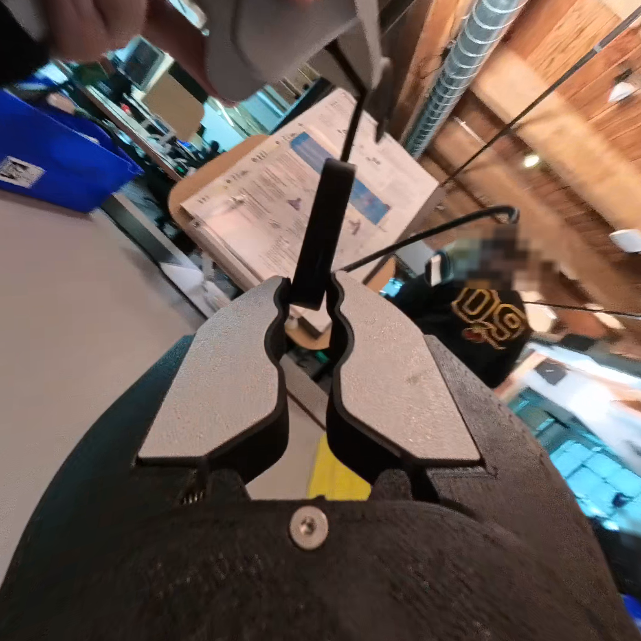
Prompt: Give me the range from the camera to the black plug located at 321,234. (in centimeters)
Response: about 12.3 cm

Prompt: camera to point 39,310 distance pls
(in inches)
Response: about 10.1 in

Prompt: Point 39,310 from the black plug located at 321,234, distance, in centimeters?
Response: about 26.6 cm

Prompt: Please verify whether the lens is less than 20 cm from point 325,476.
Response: nope

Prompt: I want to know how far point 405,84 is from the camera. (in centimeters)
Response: about 332.3 cm

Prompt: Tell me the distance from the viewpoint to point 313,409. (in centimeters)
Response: about 58.7 cm

